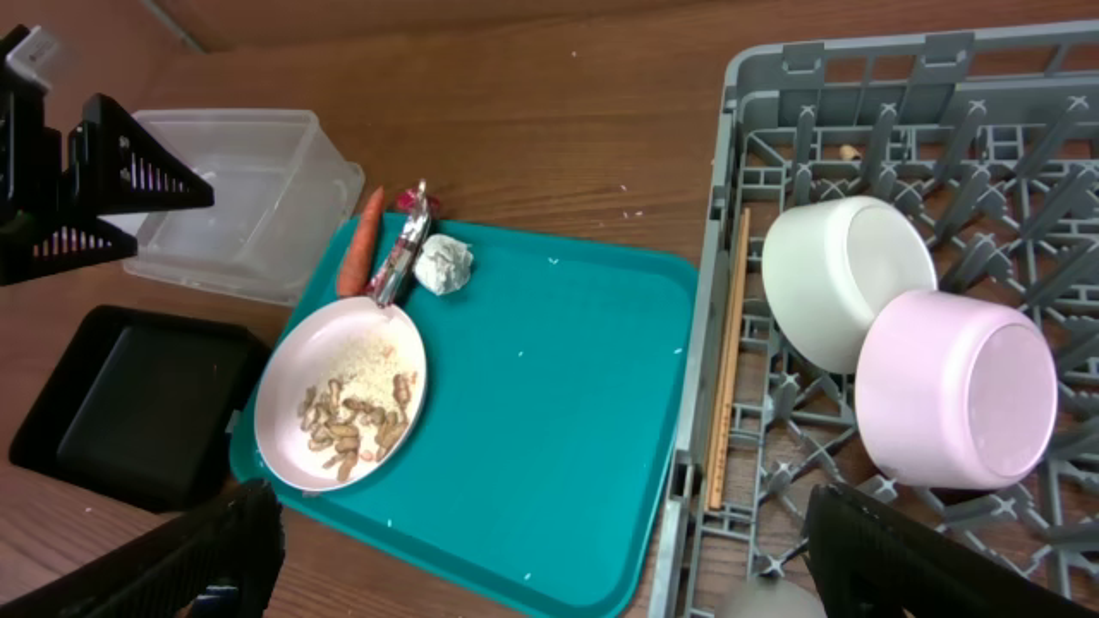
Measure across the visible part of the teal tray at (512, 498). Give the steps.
True size: about 30.6 cm
Edges: (421, 566), (505, 230)
Apparent size = sqrt((505 - 421)^2 + (566 - 230)^2) = 346 px
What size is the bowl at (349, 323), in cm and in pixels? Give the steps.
True size: about 18.3 cm
Edges: (309, 489), (372, 301)
Apparent size = sqrt((372 - 309)^2 + (489 - 301)^2) = 198 px
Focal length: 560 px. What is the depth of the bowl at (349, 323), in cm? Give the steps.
Depth = focal length * true size / apparent size = 560 * 18.3 / 198 = 51.8 cm
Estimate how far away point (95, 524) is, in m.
0.57
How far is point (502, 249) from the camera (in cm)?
55.5
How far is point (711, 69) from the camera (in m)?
0.57
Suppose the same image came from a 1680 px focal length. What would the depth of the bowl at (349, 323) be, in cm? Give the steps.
Depth = focal length * true size / apparent size = 1680 * 18.3 / 198 = 155.3 cm
